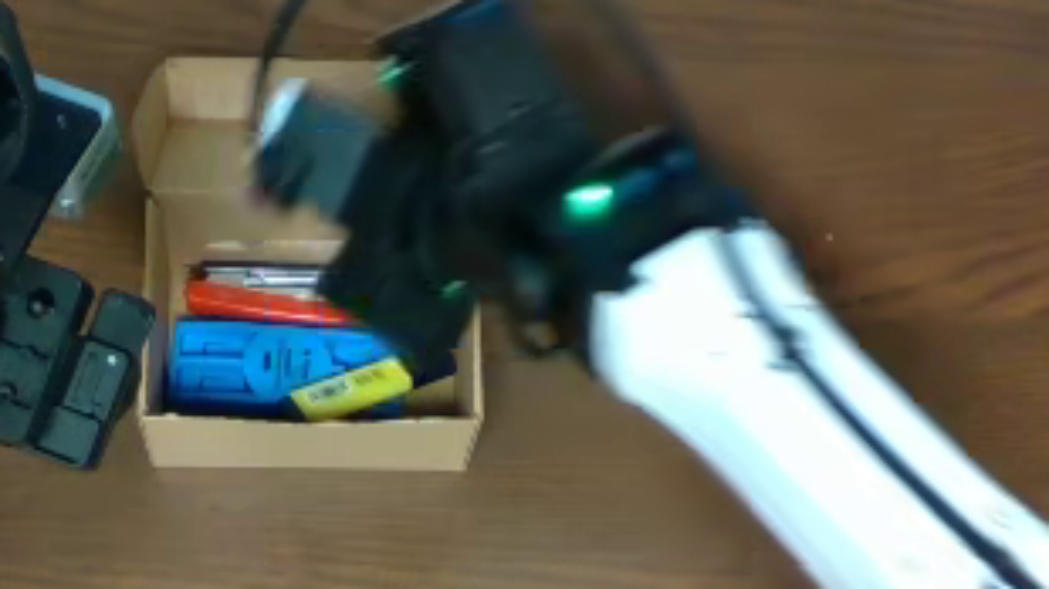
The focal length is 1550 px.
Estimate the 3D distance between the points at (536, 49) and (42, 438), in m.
0.239
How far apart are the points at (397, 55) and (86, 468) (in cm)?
20.8
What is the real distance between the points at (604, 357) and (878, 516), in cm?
12.5
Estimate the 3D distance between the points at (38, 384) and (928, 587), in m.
0.294
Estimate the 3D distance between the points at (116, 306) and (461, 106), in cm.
16.0
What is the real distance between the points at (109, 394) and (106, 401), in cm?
0.3
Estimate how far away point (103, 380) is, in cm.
55.1
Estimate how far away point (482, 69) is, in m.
0.588
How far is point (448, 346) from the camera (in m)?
0.728
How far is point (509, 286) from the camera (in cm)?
56.7
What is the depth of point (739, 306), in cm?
51.9
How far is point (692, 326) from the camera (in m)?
0.518
